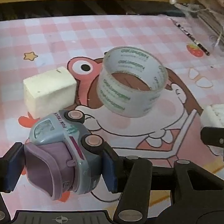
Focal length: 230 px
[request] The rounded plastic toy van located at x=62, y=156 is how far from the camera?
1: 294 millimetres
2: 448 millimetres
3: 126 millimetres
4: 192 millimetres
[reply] 3
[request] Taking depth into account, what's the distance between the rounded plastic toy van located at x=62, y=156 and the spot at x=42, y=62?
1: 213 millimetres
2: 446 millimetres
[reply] 1
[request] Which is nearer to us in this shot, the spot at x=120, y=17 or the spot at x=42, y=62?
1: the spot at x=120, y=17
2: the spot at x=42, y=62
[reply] 2
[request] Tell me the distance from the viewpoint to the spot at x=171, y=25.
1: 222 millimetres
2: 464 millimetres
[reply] 2
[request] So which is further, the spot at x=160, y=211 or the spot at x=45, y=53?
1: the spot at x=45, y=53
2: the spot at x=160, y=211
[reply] 1
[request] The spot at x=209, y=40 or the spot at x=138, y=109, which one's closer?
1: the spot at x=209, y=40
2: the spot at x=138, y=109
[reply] 2
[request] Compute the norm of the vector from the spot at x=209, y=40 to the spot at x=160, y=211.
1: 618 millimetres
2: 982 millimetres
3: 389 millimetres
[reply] 3
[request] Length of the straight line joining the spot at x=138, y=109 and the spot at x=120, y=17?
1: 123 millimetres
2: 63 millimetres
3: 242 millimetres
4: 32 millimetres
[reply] 3
